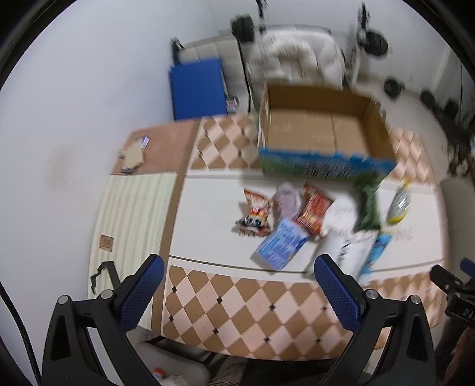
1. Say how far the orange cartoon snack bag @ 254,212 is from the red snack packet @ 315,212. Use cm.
around 13.1 cm
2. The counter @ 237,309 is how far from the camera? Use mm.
around 356 mm
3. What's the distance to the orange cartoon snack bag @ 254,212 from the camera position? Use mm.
around 381 mm
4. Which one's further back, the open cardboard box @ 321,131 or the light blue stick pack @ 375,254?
the open cardboard box
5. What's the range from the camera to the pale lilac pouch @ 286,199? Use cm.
around 38.5 cm
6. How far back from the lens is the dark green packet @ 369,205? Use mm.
around 338 mm
